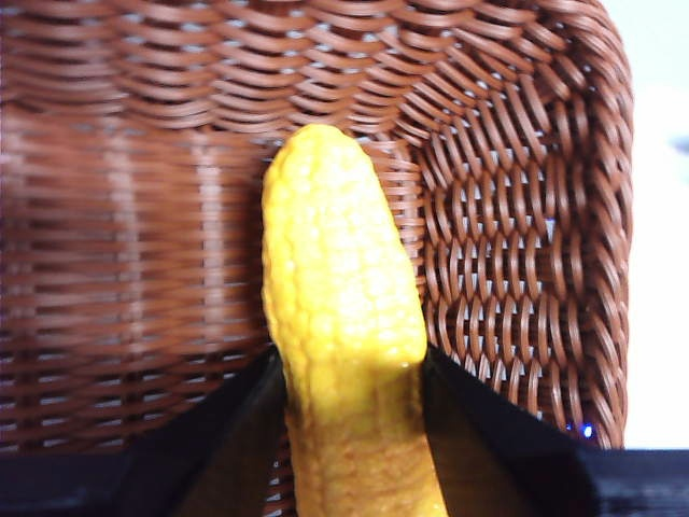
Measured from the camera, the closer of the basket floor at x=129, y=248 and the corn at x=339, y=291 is the corn.
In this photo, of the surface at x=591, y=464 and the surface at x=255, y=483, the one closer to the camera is the surface at x=591, y=464.
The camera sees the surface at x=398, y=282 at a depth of 12.3 cm.
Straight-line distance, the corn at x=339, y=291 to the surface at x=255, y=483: 4.6 cm.
